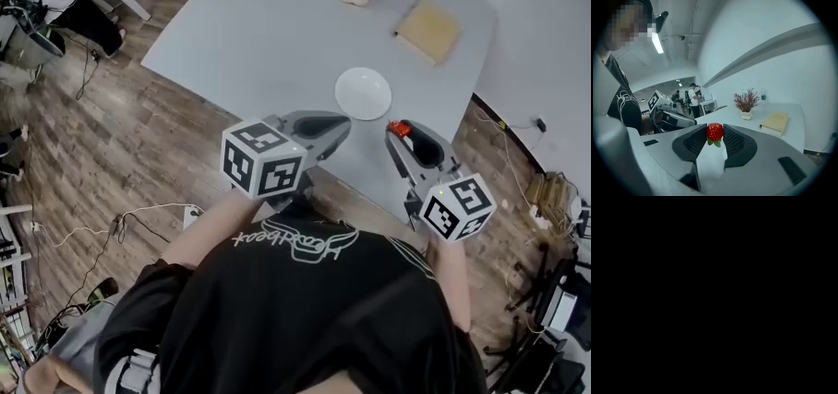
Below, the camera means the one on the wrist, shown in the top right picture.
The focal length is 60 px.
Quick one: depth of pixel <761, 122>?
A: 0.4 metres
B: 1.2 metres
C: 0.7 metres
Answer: A
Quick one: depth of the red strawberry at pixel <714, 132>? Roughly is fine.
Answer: 0.1 metres
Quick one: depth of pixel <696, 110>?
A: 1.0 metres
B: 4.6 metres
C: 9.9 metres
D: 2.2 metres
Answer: D
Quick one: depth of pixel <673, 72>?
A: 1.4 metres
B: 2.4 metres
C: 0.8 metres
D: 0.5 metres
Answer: B
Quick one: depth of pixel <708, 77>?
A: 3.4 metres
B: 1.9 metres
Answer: B
